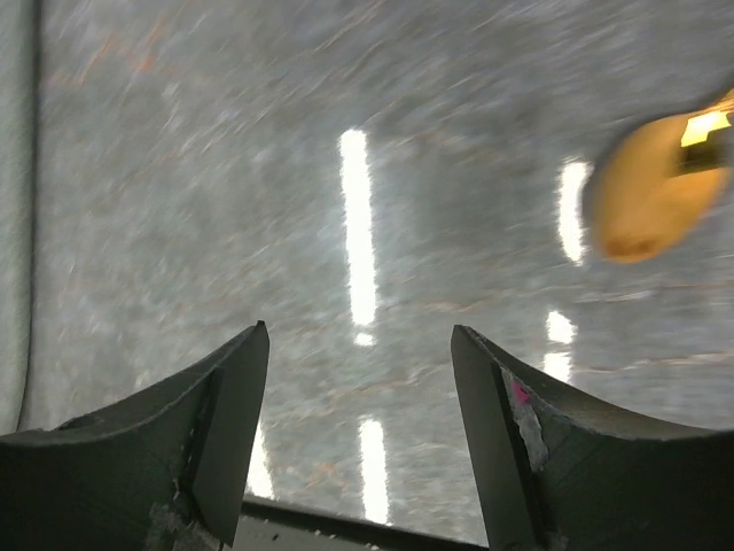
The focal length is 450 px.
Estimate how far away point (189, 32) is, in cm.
23.1
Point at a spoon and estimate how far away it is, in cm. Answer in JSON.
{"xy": [648, 201], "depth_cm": 17.6}
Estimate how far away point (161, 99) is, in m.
0.248
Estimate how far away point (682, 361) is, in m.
0.214
